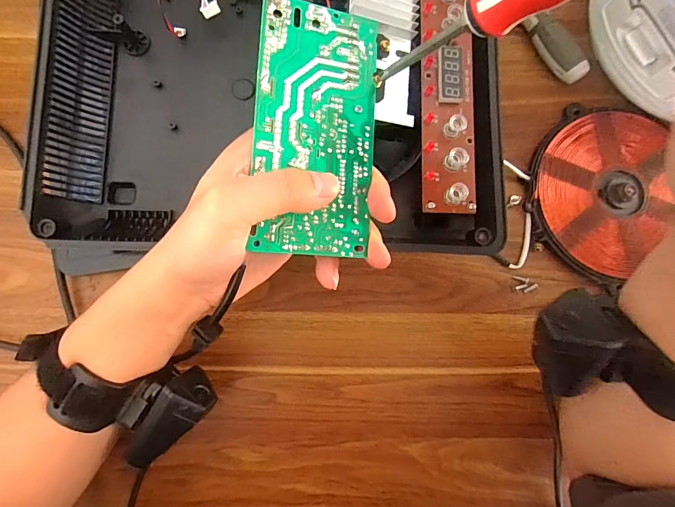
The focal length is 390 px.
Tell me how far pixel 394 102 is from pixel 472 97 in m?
0.082

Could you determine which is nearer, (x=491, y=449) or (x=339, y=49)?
(x=339, y=49)

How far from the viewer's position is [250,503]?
1.071 ft

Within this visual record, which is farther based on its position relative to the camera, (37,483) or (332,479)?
(332,479)

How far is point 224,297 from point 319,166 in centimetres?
10.0

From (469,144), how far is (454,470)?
26.8 centimetres

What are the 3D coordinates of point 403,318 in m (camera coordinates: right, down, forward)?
(0.058, 0.056, 0.343)

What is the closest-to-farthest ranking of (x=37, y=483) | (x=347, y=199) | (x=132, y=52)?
1. (x=347, y=199)
2. (x=37, y=483)
3. (x=132, y=52)

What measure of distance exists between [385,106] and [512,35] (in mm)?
217

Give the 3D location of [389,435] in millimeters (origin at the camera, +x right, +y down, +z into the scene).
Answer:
(43, 151, 334)

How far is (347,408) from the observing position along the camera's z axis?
1.103 ft

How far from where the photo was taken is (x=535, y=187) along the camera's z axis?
35.0cm

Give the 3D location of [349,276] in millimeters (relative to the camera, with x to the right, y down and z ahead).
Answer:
(11, 19, 342)

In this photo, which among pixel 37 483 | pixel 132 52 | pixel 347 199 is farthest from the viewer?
pixel 132 52

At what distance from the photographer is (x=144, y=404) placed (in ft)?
0.836

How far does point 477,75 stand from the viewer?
0.962ft

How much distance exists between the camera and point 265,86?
0.682ft

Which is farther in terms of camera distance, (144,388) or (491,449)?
(491,449)

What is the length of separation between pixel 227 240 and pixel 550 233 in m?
0.286

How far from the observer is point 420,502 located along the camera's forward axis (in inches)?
13.17

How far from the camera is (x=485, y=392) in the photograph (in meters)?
0.343

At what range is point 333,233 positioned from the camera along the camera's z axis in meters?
0.218

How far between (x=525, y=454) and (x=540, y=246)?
6.92 inches
